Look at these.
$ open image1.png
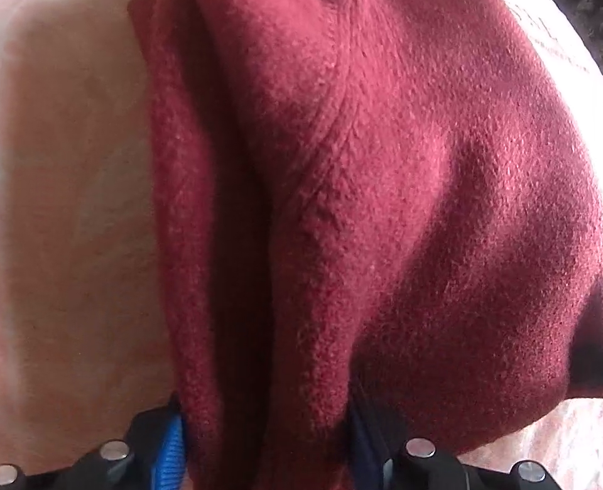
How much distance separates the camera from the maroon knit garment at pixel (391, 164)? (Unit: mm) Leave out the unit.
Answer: 116
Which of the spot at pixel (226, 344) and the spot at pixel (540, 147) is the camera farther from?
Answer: spot at pixel (540, 147)
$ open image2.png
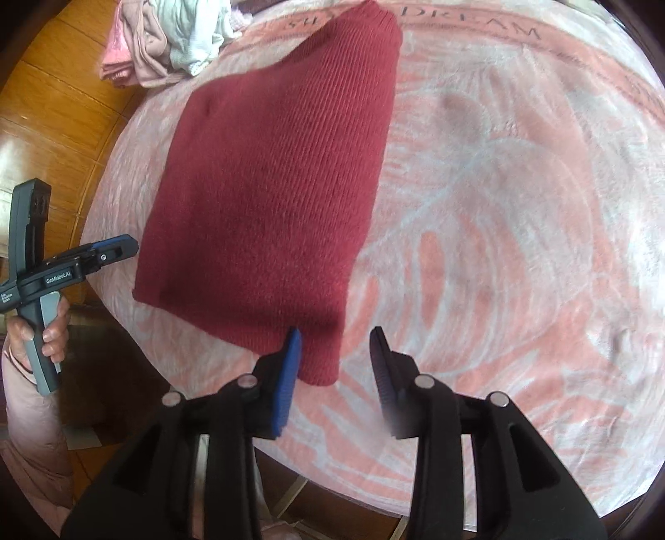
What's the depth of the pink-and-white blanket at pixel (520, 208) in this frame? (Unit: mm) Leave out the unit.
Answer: 139
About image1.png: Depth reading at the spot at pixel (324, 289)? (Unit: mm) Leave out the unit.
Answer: 94
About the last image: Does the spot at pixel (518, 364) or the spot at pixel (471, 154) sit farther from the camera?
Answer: spot at pixel (471, 154)
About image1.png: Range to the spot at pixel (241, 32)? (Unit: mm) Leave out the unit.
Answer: 103
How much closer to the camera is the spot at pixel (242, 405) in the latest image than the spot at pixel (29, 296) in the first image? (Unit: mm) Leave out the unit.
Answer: 46
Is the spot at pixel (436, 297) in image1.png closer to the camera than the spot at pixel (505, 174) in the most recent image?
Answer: Yes.
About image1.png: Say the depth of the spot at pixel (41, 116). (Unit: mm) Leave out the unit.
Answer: 134
